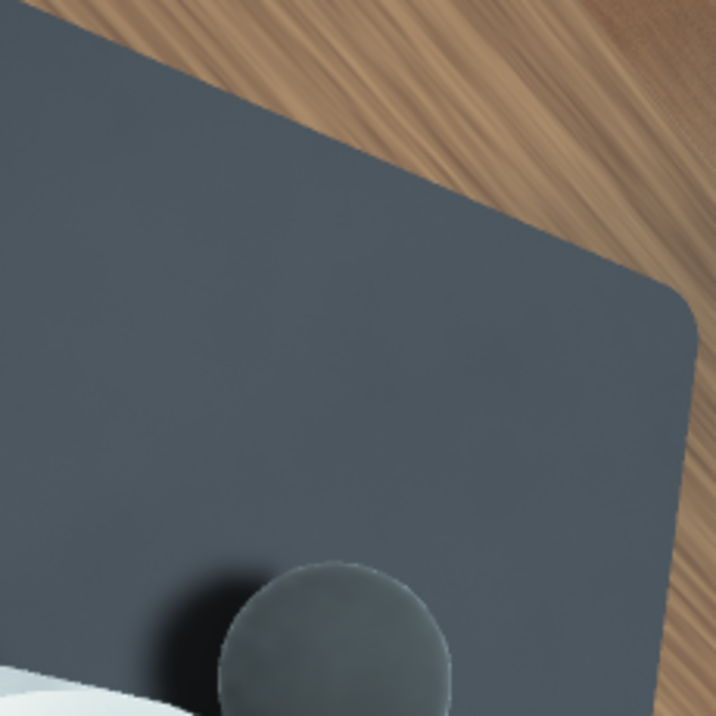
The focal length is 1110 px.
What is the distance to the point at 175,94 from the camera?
0.762ft

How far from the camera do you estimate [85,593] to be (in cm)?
20.2

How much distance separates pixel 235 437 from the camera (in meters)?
0.223

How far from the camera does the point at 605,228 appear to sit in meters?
0.284

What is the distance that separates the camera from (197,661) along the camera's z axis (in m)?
0.209

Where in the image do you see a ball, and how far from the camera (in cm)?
(337, 680), 17.9 cm
